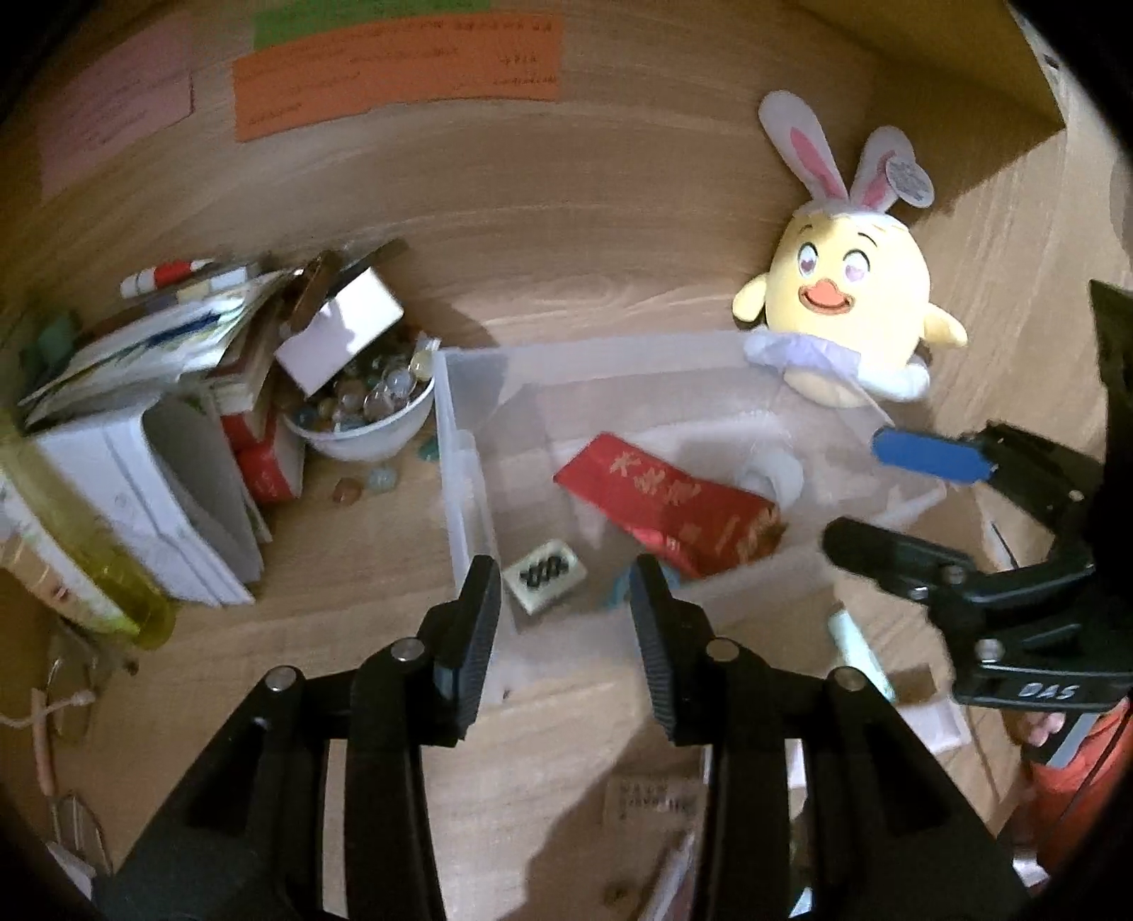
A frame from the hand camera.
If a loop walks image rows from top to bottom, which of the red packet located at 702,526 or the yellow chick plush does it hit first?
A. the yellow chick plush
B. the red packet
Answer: A.
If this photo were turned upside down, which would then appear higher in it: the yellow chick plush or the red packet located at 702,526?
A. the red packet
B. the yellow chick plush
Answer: A.
